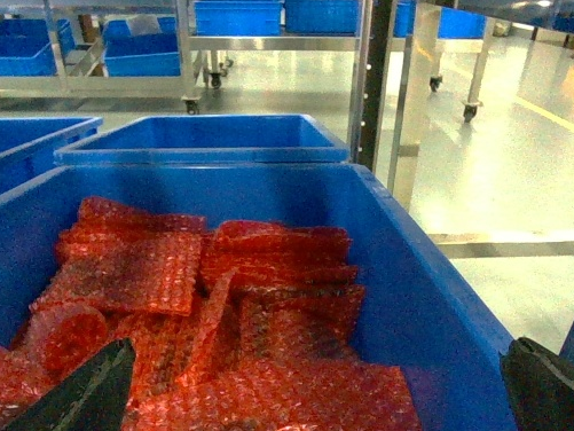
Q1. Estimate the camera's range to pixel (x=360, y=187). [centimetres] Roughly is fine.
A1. 46 centimetres.

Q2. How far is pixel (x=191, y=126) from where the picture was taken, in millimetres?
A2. About 964 millimetres.

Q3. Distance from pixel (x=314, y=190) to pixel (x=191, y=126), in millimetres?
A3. I get 515 millimetres.

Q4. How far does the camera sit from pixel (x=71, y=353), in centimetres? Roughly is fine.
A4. Roughly 31 centimetres.

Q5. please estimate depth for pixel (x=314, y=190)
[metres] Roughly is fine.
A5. Around 0.53 metres.

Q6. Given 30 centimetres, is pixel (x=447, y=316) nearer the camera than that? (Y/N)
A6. Y

